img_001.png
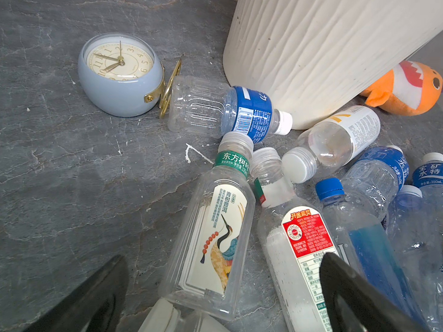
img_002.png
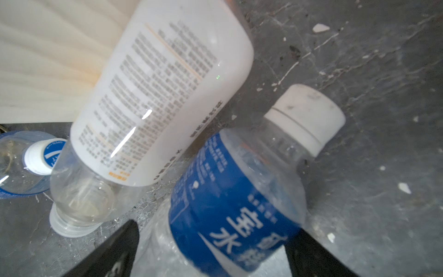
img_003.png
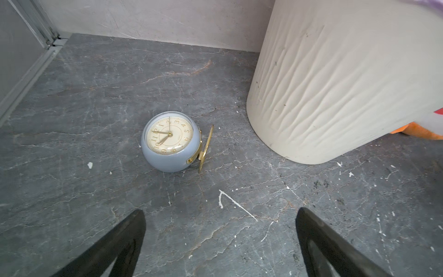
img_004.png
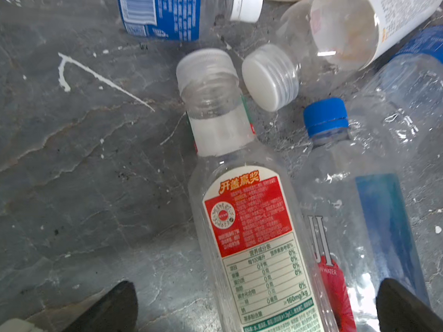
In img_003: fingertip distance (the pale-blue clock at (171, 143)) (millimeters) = 151
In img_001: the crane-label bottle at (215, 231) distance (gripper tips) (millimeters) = 69
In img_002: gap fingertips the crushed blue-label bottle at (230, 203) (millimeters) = 43
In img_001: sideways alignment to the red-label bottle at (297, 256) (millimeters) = right 64
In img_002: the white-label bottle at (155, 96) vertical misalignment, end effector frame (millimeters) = up 72
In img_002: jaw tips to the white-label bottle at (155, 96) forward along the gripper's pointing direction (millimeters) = 10
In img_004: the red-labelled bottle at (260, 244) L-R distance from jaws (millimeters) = right 3
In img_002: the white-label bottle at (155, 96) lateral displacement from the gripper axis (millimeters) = left 24
